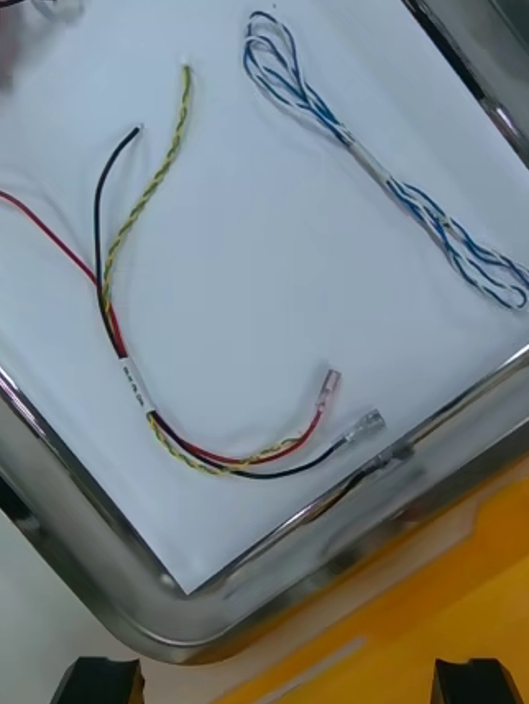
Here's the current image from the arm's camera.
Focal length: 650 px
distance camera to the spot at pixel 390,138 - 0.24m
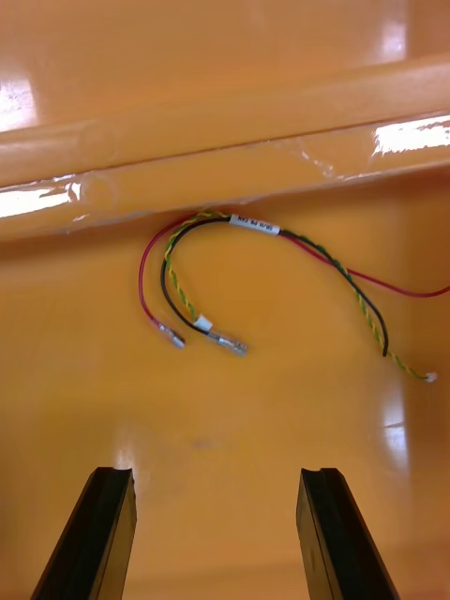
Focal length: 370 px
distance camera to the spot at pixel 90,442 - 0.21m
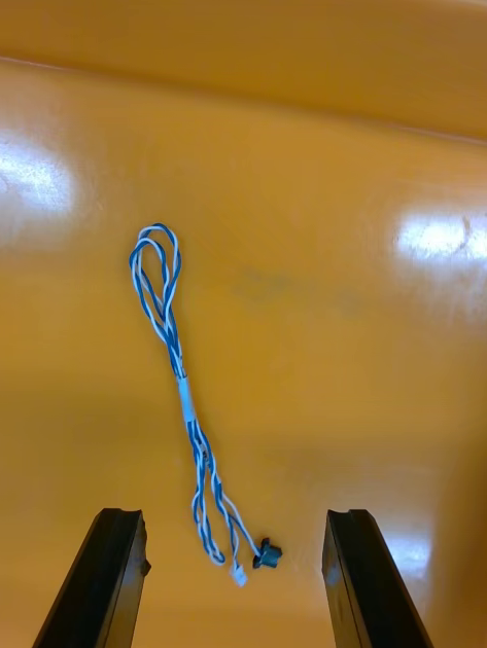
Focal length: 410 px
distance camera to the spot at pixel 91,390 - 0.16m
